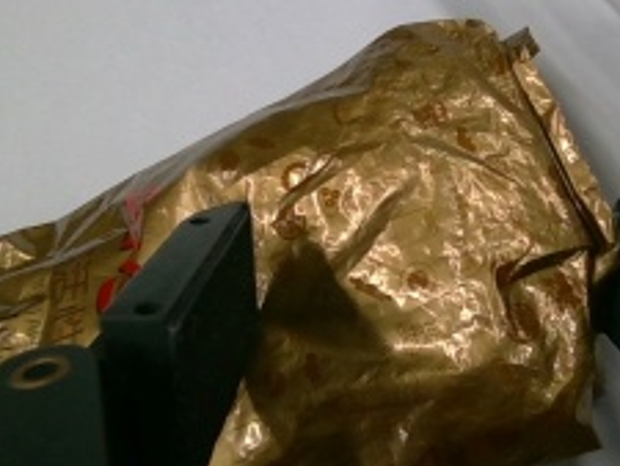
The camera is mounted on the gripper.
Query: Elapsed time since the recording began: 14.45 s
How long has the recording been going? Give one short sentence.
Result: The recording has been going for 14.45 seconds.
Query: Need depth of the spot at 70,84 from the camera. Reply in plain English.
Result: Looks like 6.9 inches.
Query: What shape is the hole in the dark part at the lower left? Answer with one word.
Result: Round
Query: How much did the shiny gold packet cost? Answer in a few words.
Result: Can't tell from the photo.
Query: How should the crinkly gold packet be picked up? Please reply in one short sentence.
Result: Grip it gently so the thin wrapper doesn't tear.
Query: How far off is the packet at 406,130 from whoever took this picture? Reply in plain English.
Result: Approximately 4.0 inches.
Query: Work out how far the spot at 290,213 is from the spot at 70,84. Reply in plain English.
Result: Just about 4.0 inches.
